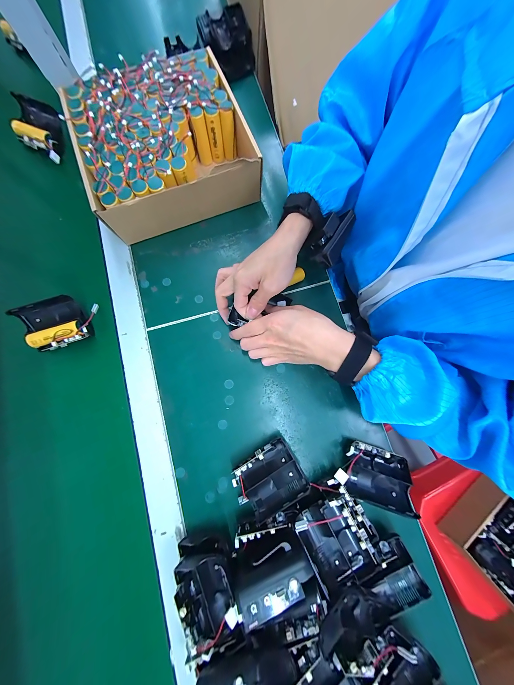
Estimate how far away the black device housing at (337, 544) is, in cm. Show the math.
Opposite edges: (319, 501), (360, 582)
Actual size ≈ 10.2 cm
Apparent size = sqrt((360 - 319)^2 + (582 - 501)^2) = 91 px
Focal length ≈ 220 px
Distance from the camera = focal length * actual size / apparent size = 220 * 10.2 / 91 = 24.7 cm
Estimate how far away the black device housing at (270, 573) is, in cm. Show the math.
Opposite edges: (255, 534), (284, 614)
Actual size ≈ 9.0 cm
Apparent size = sqrt((284 - 255)^2 + (614 - 534)^2) = 85 px
Distance from the camera = focal length * actual size / apparent size = 220 * 9.0 / 85 = 23.3 cm
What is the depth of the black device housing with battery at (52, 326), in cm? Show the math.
Opposite edges: (6, 314), (98, 305)
Actual size ≈ 13.2 cm
Apparent size = sqrt((98 - 6)^2 + (314 - 305)^2) = 92 px
Distance from the camera = focal length * actual size / apparent size = 220 * 13.2 / 92 = 31.6 cm
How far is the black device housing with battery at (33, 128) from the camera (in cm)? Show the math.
Opposite edges: (10, 92), (59, 164)
Actual size ≈ 14.8 cm
Apparent size = sqrt((59 - 10)^2 + (164 - 92)^2) = 87 px
Distance from the camera = focal length * actual size / apparent size = 220 * 14.8 / 87 = 37.4 cm
